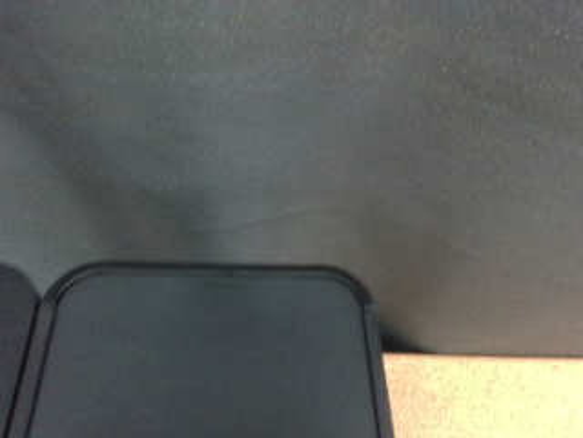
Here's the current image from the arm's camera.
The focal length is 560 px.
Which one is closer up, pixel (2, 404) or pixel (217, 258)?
Pixel (2, 404)
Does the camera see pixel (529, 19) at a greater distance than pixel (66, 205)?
No
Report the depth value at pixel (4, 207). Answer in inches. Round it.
14 inches
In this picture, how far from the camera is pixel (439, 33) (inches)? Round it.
10 inches
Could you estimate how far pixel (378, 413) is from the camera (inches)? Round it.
7 inches
